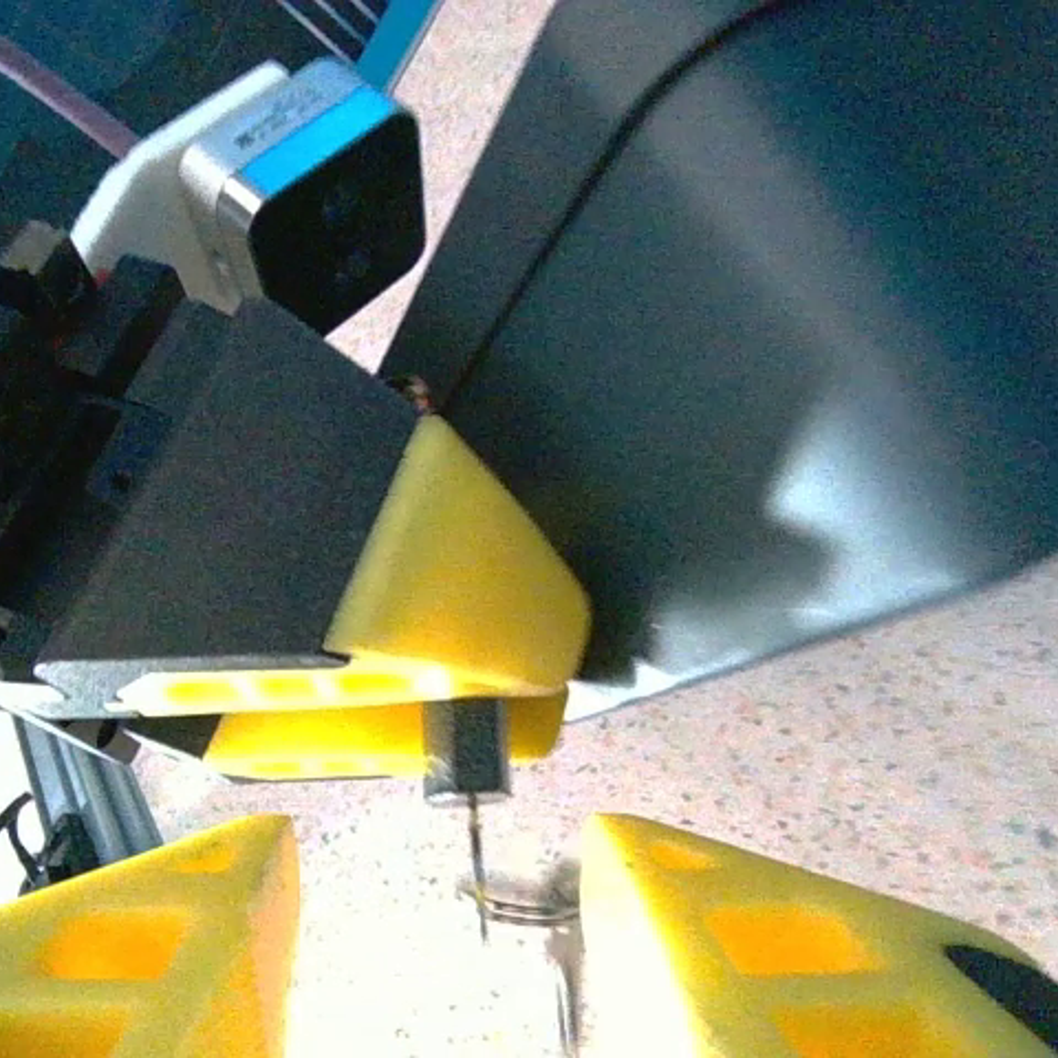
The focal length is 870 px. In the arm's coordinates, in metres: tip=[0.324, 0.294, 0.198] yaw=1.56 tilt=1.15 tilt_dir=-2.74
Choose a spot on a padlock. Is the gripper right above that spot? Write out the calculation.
Padlock: pixel (463, 757)
Where the gripper would land: (943, 956)
Offset right in the picture ≈ -0.014 m
Offset up in the picture ≈ 0.019 m
Picture right, in the arm's axes = (cos(yaw), sin(yaw)) = (cos(1.56), sin(1.56)) = (0.011, 1.000)
Picture up, in the arm's axes = (-sin(yaw), cos(yaw)) = (-1.000, 0.011)
Move = offset right · picture right + offset up · picture up = -0.014 · (0.011, 1.000) + 0.019 · (-1.000, 0.011) = (-0.019, -0.014) m
New position = tip + move = (0.324, 0.294) + (-0.019, -0.014) = (0.305, 0.280) m
Distance to move = √((-0.019)² + (-0.014)²) = 0.024 m
Lined up (within 0.02 m)? 0.024 ≥ 0.02, so no
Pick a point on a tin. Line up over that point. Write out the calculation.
Tin: pixel (776, 333)
Where the gripper would land: (943, 956)
Offset right in the picture ≈ 0.048 m (measured parallel to the ground, though from here the point appears left of the landing spot)
Offset up in the picture ≈ 0.047 m
Picture right, in the arm's axes = (cos(yaw), sin(yaw)) = (cos(1.56), sin(1.56)) = (0.011, 1.000)
Picture up, in the arm's axes = (-sin(yaw), cos(yaw)) = (-1.000, 0.011)
Move = offset right · picture right + offset up · picture up = 0.048 · (0.011, 1.000) + 0.047 · (-1.000, 0.011) = (-0.046, 0.049) m
New position = tip + move = (0.324, 0.294) + (-0.046, 0.049) = (0.278, 0.343) m
Distance to move = √((-0.046)² + 0.049²) = 0.067 m
Lined up before the move (within 0.02 m)? 0.067 ≥ 0.02, so no
